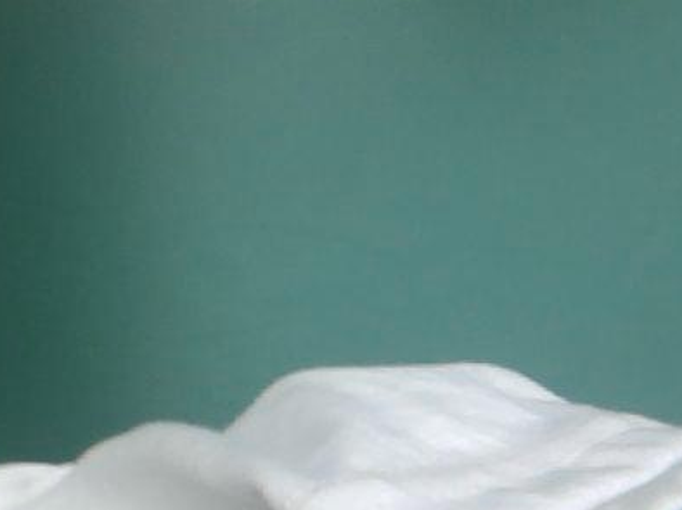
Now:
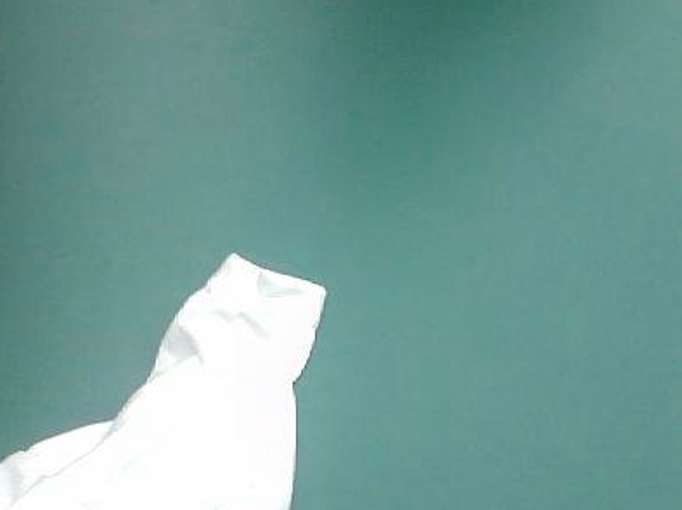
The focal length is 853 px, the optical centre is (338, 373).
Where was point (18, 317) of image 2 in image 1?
[0, 347]
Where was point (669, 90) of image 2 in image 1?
out of view
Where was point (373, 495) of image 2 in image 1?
out of view
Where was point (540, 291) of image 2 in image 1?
out of view
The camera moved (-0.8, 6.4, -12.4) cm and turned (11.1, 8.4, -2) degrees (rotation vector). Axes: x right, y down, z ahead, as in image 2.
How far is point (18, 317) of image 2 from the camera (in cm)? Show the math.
In image 1: (0, 347)
Lens distortion: small
Corrected for the turn = (0, 347) rotated by (-11.1, -8.4, 2) degrees = (-162, 503)
Shift in y = 503 - 317 = 186 px
Pixels from centre = 503 - 373 = 130 px
Depth = (focal length * move down - pixels from centre * move ahead) / shift = (853 * 6.4 - 130 * (-12.4)) / 186 = (5459.2 - (-1612)) / 186 = 7071.2 / 186 = 38.0 cm
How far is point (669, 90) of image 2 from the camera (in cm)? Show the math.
In image 1: out of view, so can't triangulate
Estimated depth ≈ 46.2 cm
